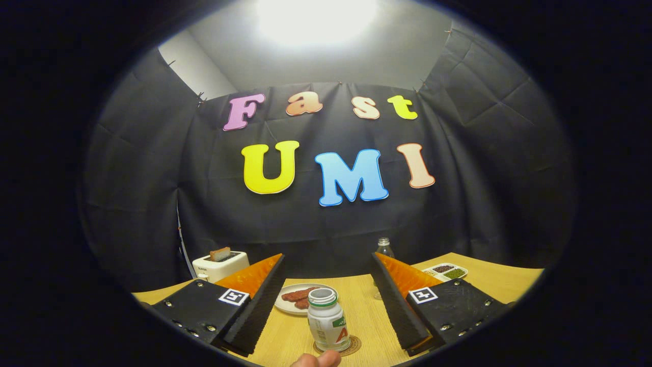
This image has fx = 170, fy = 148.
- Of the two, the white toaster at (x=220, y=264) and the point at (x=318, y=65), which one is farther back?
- Between the point at (x=318, y=65) and the white toaster at (x=220, y=264), the one that lies farther from the camera is the point at (x=318, y=65).
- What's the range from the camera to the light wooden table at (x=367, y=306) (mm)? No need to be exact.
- The light wooden table at (x=367, y=306) is at a depth of 323 millimeters.
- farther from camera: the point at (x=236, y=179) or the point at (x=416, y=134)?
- Of the point at (x=236, y=179) and the point at (x=416, y=134), the one farther from the camera is the point at (x=416, y=134).
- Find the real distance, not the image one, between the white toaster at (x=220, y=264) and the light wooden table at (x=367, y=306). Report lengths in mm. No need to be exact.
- The actual distance between the white toaster at (x=220, y=264) and the light wooden table at (x=367, y=306) is close to 412 millimeters.
